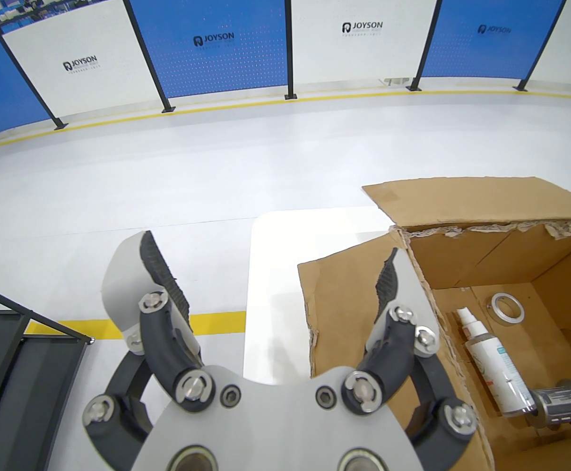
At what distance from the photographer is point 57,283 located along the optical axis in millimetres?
1119

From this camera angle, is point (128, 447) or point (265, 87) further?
point (265, 87)

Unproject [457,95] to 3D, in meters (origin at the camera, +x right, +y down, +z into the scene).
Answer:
(1.995, -1.624, 2.578)

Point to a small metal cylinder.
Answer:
(558, 404)

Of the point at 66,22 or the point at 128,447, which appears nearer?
the point at 128,447

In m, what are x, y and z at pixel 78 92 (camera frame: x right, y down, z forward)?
(-2.272, -1.583, 2.251)

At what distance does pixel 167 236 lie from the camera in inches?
51.83

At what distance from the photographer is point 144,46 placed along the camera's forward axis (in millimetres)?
2071

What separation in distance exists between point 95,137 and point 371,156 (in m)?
2.69

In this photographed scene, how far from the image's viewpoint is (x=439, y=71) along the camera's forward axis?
2539 mm

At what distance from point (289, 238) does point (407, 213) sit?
22.2 cm

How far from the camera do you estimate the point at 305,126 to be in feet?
7.01

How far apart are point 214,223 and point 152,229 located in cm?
39.1

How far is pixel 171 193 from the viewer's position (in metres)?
1.57

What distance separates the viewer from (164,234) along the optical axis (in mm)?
1326

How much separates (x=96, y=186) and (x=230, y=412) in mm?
2192

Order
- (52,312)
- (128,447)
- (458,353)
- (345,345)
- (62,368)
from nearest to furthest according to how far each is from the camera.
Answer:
(128,447) → (345,345) → (458,353) → (62,368) → (52,312)

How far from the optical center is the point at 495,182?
1.061 ft
